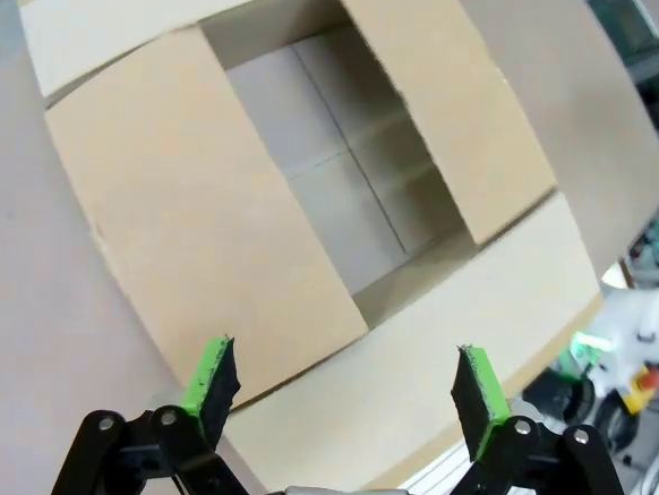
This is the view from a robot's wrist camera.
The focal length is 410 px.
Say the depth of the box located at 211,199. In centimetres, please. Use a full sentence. From the look of it, the box located at 211,199 is 24.5 cm from the camera.
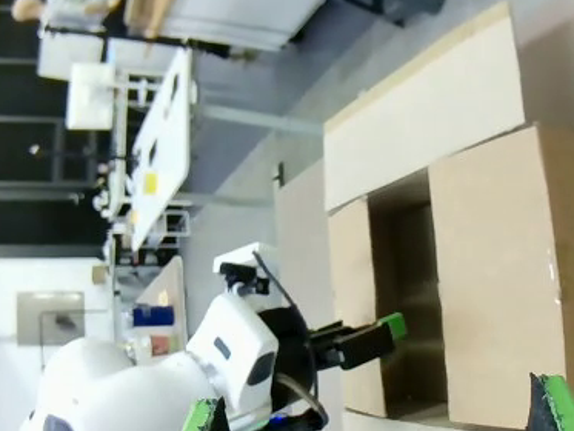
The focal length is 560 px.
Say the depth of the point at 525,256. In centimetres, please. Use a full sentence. From the look of it, the point at 525,256 is 39.8 cm from the camera.
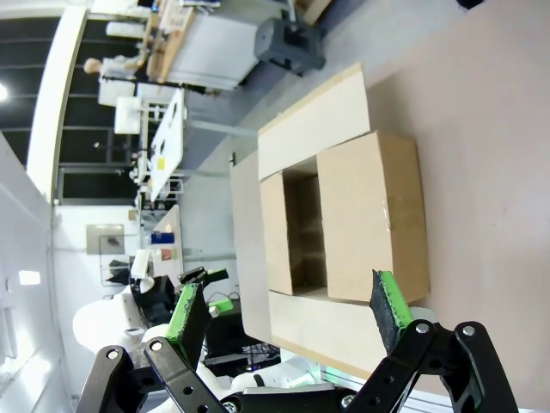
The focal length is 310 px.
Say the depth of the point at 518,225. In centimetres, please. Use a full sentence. From the look of it, the point at 518,225 is 31.2 cm from the camera.
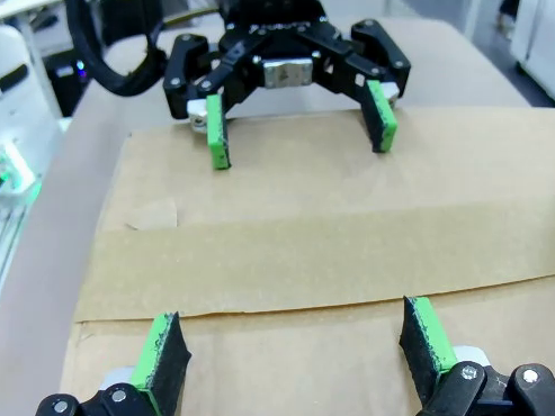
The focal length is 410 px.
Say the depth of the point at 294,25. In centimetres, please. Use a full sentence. From the look of it, the point at 294,25 is 25.8 cm from the camera.
